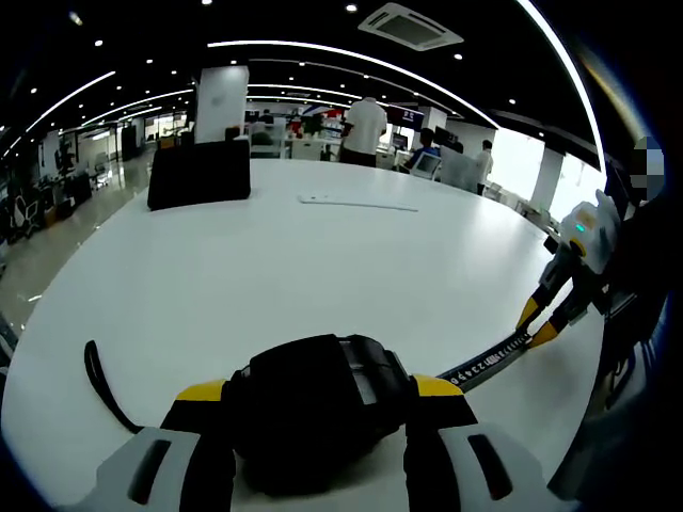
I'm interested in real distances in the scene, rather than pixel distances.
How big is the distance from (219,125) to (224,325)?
5333mm

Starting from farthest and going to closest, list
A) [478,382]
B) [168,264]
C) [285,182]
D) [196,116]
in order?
[196,116] > [285,182] > [168,264] > [478,382]

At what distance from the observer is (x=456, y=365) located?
17.0 cm

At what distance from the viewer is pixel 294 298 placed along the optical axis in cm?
21.6

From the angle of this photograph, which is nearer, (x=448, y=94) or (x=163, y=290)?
(x=163, y=290)

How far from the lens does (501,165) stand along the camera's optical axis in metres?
4.217

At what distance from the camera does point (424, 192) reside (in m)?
0.695

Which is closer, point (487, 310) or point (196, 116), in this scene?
point (487, 310)

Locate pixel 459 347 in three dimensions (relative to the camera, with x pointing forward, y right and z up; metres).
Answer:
(0.188, 0.125, -0.076)

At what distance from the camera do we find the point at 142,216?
12.41 inches

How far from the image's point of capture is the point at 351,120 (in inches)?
84.74

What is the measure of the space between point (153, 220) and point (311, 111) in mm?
6743

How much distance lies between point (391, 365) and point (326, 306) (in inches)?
5.08

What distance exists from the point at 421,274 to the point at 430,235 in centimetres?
15.1

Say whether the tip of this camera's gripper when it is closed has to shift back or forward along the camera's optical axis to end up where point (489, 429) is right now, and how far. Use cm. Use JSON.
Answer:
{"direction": "back", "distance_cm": 6.9}

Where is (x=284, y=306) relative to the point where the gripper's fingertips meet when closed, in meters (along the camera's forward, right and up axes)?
(0.090, -0.047, 0.025)

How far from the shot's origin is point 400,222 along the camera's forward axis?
0.419 meters

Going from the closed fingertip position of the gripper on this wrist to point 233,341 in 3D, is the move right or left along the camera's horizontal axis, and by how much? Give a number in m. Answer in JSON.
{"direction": "left", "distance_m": 0.083}

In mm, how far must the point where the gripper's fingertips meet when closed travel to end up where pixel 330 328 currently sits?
77

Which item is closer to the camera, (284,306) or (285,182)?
(284,306)

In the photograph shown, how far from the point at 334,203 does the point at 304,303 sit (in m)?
0.290

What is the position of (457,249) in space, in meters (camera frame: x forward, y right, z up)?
(0.369, 0.229, 0.038)

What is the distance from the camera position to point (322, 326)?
0.192 m

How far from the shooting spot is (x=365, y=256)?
0.295 metres

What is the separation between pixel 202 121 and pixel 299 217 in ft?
17.229

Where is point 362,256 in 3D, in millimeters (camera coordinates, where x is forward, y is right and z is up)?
(294, 40, 17)

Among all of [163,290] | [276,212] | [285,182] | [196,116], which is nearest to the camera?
[163,290]
